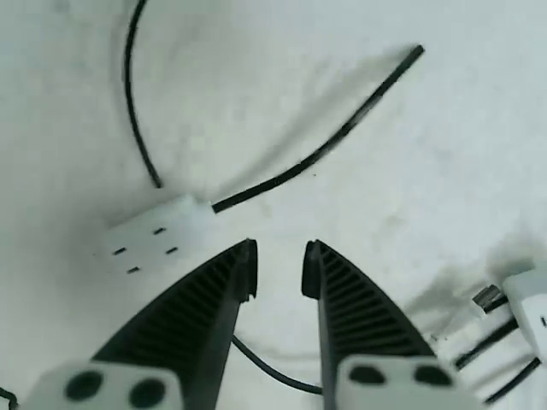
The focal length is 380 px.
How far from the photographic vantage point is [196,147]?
194 millimetres

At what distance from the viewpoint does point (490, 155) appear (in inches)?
7.78

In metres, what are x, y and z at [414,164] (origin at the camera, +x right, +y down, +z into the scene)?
(0.068, -0.021, 0.198)

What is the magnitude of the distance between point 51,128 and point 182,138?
2.52 inches

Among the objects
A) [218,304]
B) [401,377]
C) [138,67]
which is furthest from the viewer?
[138,67]

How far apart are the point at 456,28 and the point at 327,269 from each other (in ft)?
0.45

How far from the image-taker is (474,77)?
18.6cm

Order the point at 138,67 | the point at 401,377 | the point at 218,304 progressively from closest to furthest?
the point at 401,377 < the point at 218,304 < the point at 138,67

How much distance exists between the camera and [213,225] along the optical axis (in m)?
0.21

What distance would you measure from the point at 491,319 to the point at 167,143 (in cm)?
20.7

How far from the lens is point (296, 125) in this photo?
0.19 metres

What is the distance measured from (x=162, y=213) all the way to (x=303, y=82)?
99 millimetres

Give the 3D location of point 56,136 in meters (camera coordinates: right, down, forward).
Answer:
(-0.111, -0.034, 0.192)

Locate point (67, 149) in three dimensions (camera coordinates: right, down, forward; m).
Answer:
(-0.107, -0.028, 0.194)

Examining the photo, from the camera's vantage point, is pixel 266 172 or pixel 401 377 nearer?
pixel 401 377

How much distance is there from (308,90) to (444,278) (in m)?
0.13

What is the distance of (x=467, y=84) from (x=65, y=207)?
212mm

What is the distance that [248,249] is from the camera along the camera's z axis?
0.401 feet

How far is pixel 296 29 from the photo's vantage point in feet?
0.58

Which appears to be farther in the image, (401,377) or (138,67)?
(138,67)

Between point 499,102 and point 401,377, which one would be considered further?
point 499,102

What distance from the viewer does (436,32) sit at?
179 mm

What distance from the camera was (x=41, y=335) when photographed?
22.7cm
